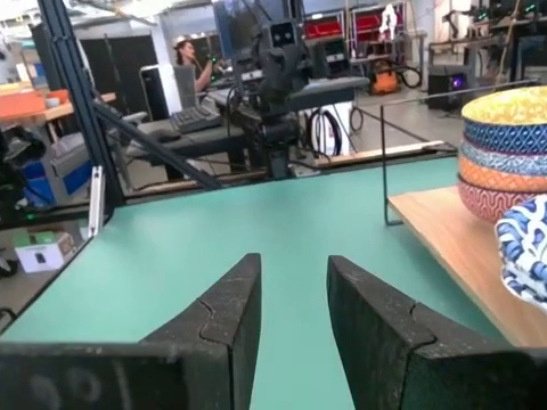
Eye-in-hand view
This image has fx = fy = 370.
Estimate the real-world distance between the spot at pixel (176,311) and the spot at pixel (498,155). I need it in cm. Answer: Around 39.1cm, point to point.
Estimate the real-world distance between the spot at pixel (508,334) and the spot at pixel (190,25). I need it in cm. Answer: Around 398.5cm, point to point.
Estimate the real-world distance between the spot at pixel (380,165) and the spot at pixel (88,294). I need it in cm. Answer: Around 62.0cm, point to point.
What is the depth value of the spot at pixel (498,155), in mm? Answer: About 377mm.
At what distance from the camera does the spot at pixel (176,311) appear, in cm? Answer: About 44.3cm.
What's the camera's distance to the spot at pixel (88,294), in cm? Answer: 49.9cm, roughly.
